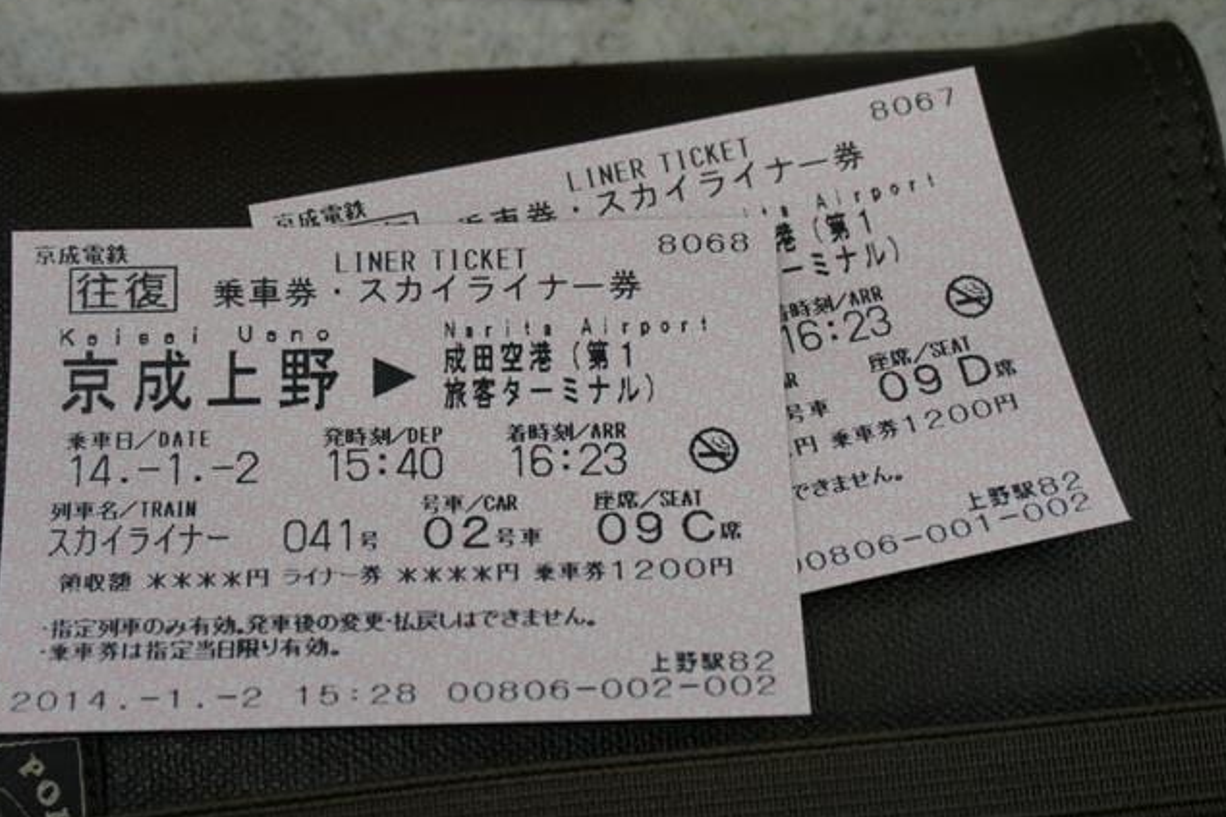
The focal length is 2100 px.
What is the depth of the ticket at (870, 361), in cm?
23.0
